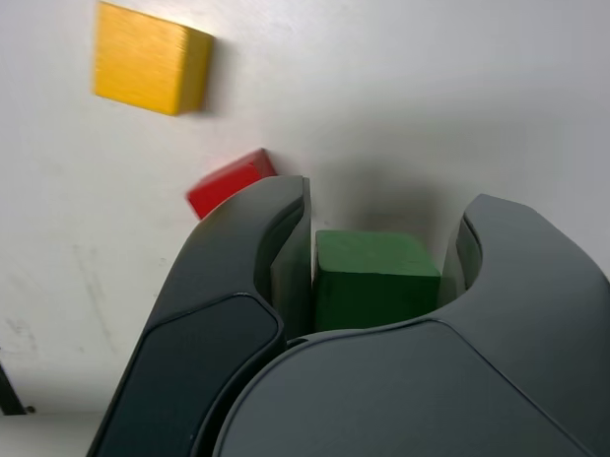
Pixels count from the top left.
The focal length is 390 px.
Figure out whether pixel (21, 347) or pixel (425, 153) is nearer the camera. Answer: pixel (425, 153)
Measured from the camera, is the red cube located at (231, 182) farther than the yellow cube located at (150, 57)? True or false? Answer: true
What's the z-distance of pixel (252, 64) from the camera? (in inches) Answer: 8.3 inches
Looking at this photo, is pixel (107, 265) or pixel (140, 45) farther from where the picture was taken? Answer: pixel (107, 265)
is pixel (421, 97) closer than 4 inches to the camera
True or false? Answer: false
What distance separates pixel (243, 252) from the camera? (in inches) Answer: 3.4 inches
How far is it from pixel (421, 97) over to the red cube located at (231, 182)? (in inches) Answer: 4.5 inches
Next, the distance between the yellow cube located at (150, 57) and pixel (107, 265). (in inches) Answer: 6.0 inches
